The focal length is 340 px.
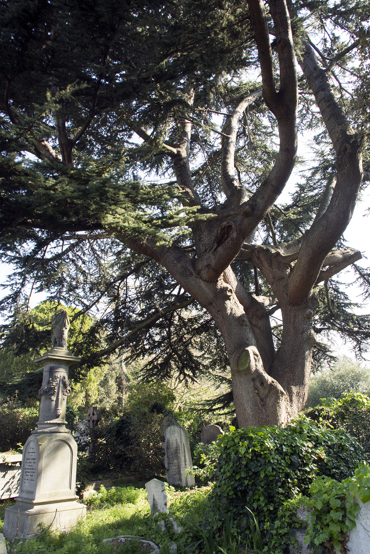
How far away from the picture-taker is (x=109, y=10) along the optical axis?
15.7 ft

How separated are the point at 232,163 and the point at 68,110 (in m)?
3.89

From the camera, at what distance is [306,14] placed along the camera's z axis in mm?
6324

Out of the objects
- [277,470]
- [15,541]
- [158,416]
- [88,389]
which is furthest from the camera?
[88,389]

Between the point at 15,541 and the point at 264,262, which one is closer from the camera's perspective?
the point at 15,541

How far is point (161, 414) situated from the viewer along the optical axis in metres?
8.99

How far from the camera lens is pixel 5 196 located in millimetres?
4676

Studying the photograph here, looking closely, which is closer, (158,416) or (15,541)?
(15,541)

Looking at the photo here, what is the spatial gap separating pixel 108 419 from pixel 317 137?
10006 mm

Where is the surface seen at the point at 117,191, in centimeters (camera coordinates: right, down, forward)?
(-97, -123, 486)

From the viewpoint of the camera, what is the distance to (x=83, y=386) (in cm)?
2112

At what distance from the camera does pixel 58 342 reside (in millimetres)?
6336

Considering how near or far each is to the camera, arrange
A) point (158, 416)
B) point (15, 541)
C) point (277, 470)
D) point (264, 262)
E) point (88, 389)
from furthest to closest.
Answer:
point (88, 389) > point (158, 416) > point (264, 262) > point (15, 541) > point (277, 470)

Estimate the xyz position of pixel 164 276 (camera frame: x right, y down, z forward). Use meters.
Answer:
(-0.56, -0.01, 9.39)

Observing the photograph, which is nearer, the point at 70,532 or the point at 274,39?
the point at 70,532

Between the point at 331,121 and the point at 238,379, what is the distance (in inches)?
207

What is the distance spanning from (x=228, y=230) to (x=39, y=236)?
3304 mm

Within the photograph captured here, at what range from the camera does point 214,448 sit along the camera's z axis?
423 cm

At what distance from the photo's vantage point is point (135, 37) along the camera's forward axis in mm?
5293

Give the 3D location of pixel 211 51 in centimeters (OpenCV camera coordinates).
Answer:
(43, -376, 567)

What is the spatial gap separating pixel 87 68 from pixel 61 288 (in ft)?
13.9

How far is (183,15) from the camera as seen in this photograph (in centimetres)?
545

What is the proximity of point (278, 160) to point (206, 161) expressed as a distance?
3219 mm
